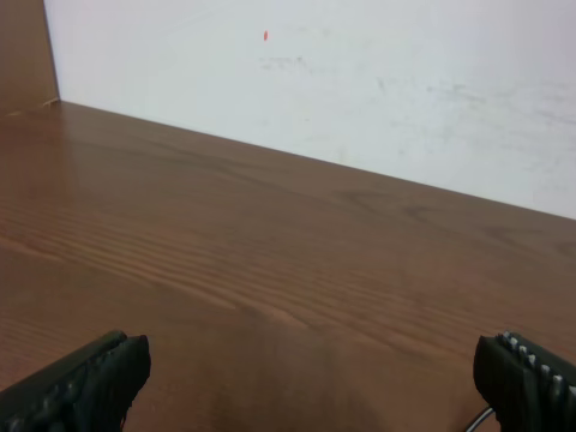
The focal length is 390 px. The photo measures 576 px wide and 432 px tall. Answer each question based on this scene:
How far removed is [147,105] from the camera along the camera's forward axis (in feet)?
2.162

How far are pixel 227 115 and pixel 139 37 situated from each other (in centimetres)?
17.3

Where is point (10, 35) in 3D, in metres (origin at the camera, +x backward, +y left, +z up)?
(-0.582, 0.397, 0.259)

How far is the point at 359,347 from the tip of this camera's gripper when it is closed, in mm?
235

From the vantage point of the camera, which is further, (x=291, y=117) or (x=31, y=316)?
(x=291, y=117)

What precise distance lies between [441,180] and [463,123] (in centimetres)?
9.4

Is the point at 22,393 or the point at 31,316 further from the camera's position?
the point at 31,316

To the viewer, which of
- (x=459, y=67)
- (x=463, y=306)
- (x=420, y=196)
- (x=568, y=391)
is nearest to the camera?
(x=568, y=391)

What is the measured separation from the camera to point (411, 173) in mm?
600

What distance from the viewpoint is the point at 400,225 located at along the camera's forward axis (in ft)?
1.594

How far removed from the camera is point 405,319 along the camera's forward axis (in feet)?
1.131

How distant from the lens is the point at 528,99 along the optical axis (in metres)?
0.508

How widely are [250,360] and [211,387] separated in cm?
3.4

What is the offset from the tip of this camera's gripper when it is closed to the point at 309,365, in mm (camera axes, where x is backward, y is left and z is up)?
(-198, -10, -79)

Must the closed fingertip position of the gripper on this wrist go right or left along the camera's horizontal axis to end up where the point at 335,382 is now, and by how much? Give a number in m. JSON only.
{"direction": "right", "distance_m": 0.029}

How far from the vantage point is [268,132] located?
2.057 feet

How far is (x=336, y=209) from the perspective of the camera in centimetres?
50.1

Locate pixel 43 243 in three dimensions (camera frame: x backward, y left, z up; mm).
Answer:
(-375, 226, -25)

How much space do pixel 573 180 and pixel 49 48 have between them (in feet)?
2.745

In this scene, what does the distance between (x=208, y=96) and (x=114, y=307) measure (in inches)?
15.81

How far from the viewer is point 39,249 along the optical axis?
36.8 centimetres

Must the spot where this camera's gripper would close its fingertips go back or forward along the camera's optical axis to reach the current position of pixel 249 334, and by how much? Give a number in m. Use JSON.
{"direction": "forward", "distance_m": 0.217}

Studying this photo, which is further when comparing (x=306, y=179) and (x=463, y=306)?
(x=306, y=179)

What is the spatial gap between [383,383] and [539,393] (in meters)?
0.234

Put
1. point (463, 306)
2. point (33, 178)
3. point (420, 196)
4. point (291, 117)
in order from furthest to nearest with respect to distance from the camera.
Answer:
point (291, 117), point (420, 196), point (33, 178), point (463, 306)

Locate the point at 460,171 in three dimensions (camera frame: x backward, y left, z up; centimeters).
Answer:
(-57.8, -26.3, 6.9)

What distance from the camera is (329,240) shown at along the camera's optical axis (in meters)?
0.437
